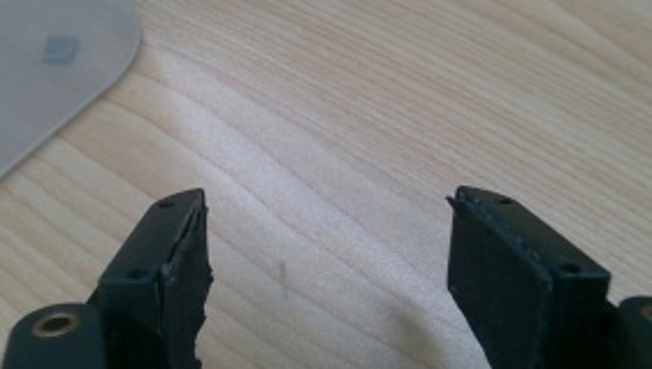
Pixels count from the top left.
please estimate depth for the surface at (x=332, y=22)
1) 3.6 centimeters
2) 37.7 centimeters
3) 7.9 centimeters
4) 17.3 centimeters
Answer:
4)
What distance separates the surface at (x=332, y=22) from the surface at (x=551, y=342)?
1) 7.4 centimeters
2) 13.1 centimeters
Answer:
2)
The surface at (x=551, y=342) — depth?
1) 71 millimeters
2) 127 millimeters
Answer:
1)
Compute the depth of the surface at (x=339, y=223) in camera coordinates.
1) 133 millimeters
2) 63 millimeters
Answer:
1)
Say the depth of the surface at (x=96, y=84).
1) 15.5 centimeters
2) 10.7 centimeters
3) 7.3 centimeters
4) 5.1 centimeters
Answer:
1)
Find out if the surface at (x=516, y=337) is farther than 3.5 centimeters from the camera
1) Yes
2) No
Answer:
1)
